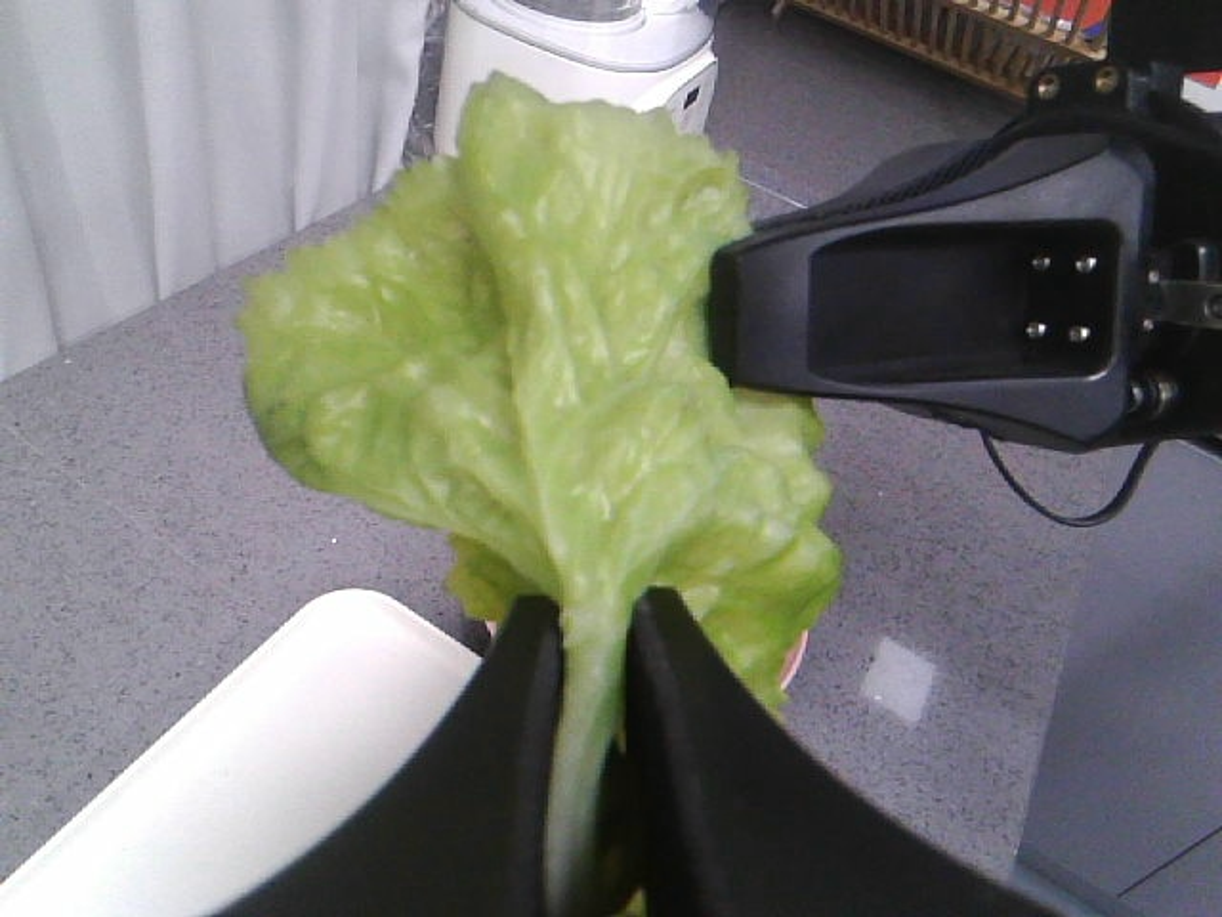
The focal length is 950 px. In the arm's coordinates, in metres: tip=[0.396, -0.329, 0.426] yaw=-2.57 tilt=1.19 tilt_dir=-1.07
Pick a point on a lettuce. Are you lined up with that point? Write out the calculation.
Lettuce: pixel (554, 363)
Going straight down, the gripper lands at: (588, 653)
Offset right in the image: about -0.009 m
Offset up in the image: about 0.027 m
Image right, in the arm's axes = (cos(yaw), sin(yaw)) = (cos(-2.57), sin(-2.57)) = (-0.841, -0.541)
Image up, in the arm's axes = (-sin(yaw), cos(yaw)) = (0.541, -0.841)
Move = offset right * image right + offset up * image up = -0.009 * (-0.841, -0.541) + 0.027 * (0.541, -0.841) = (0.022, -0.018) m
Goal = tip + move = (0.396, -0.329) + (0.022, -0.018) = (0.418, -0.347) m
Distance to move = sqrt(0.022^2 + (-0.018)^2) = 0.028 m
Lined up (within 0.02 m)? 0.028 >= 0.02, so no
